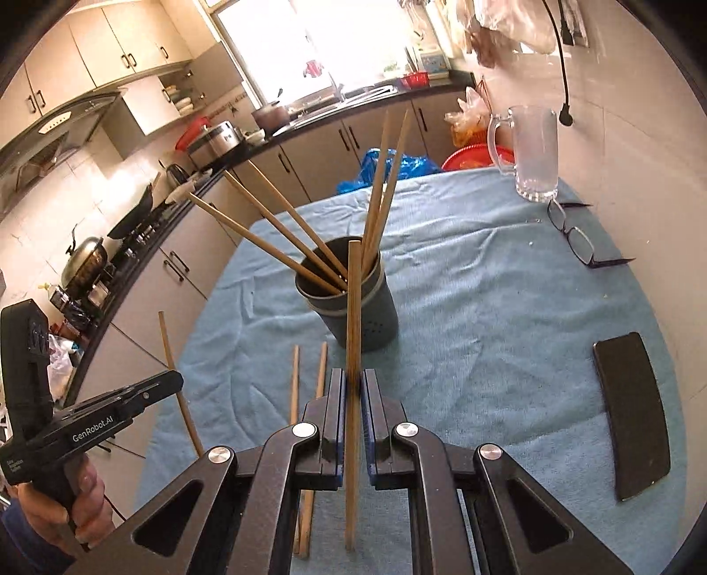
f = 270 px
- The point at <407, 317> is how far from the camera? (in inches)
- 11.9 in
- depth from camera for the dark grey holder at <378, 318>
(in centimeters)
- 25.8 cm
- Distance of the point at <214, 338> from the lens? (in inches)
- 15.9 in
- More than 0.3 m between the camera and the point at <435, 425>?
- No
